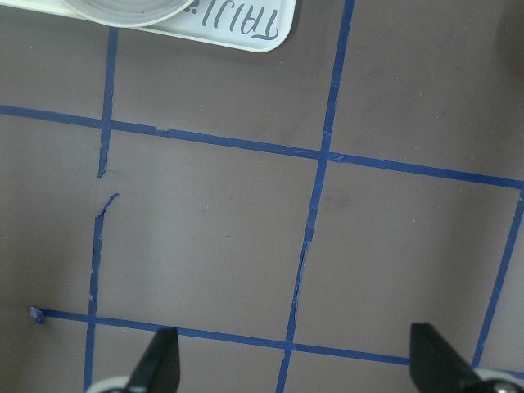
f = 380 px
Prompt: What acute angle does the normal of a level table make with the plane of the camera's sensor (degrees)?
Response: Around 79 degrees.

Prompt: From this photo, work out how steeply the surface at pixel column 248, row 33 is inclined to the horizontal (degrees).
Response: Around 2 degrees.

